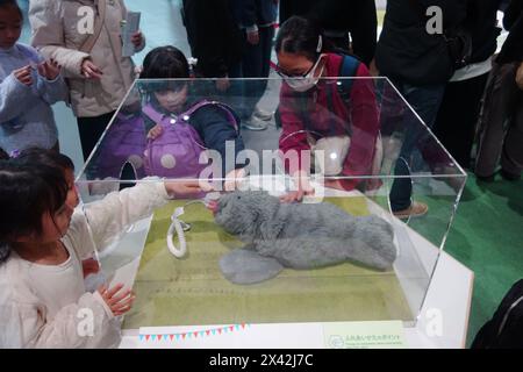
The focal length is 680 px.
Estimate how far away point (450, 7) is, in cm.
211.5
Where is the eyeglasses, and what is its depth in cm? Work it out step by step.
Pixel: (298, 74)
Opposite edges: (279, 74), (321, 58)
Span in pixels = sqrt((321 - 279)**2 + (74 - 58)**2) = 45 px
Actual span ~ 14.1 cm
Depth = focal length * actual span / span in pixels = 680 * 14.1 / 45 = 213.1 cm
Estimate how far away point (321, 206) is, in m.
1.701
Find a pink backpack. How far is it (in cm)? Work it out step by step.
Pixel: (178, 143)
Opposite edges: (151, 174), (215, 101)
Span in pixels = sqrt((215 - 151)**2 + (174 - 101)**2) = 97 px
Actual span ~ 28.2 cm
Depth = focal length * actual span / span in pixels = 680 * 28.2 / 97 = 197.7 cm
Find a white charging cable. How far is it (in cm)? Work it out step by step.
Pixel: (184, 227)
Opposite edges: (169, 250), (208, 193)
Span in pixels = sqrt((208 - 169)**2 + (250 - 193)**2) = 69 px
Actual span ~ 17.5 cm
Depth = focal length * actual span / span in pixels = 680 * 17.5 / 69 = 172.5 cm
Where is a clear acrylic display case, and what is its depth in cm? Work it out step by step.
Pixel: (269, 169)
Opposite edges: (84, 197), (457, 197)
Span in pixels = 457 - 84 = 373 px
Actual span ~ 95.3 cm
Depth = focal length * actual span / span in pixels = 680 * 95.3 / 373 = 173.7 cm
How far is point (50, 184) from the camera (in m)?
1.474
